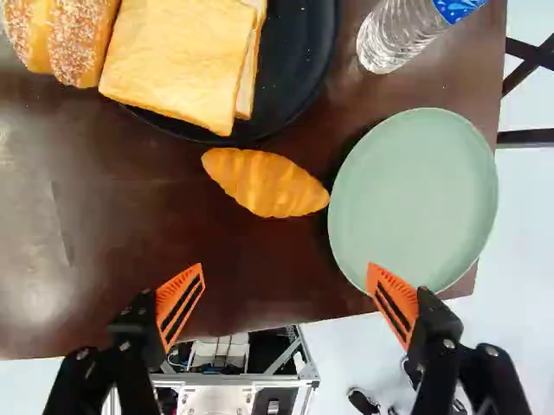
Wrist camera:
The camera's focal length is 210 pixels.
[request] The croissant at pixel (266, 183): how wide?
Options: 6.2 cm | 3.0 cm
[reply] 6.2 cm
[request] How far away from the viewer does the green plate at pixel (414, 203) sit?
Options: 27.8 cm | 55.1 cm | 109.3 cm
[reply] 27.8 cm
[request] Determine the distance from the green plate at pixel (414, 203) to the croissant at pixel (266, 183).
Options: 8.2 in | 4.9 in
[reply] 8.2 in
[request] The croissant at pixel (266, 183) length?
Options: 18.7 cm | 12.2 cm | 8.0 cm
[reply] 12.2 cm
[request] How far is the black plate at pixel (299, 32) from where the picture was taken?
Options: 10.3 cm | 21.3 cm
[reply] 21.3 cm
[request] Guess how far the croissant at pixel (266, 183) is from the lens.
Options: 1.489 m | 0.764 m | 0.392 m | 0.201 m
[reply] 0.201 m
